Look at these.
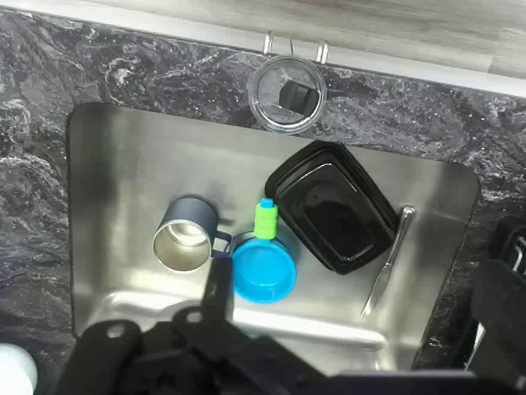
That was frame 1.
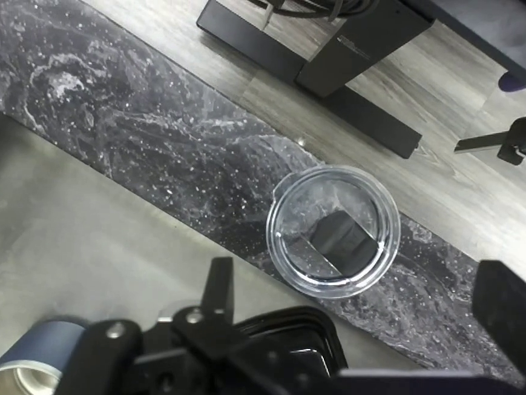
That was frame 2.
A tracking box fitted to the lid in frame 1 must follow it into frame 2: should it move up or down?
down
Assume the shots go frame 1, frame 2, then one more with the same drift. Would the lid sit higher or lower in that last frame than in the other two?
lower
